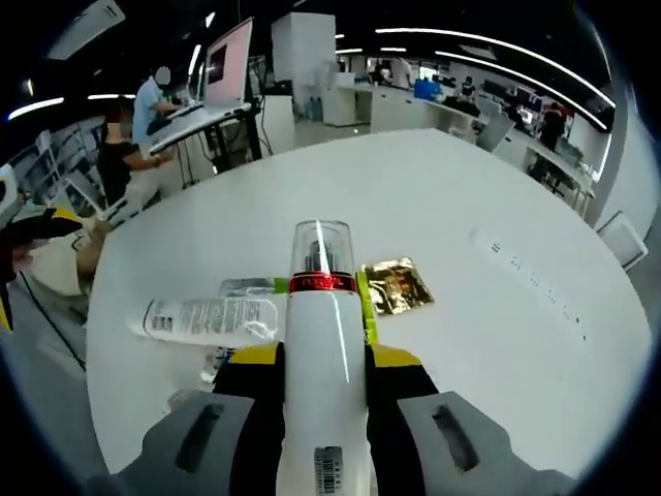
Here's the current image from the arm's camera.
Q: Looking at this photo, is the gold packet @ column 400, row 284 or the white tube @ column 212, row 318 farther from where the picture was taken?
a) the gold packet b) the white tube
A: a
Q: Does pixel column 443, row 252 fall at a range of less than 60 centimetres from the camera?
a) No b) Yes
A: b
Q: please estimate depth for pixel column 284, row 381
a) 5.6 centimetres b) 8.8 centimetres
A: b
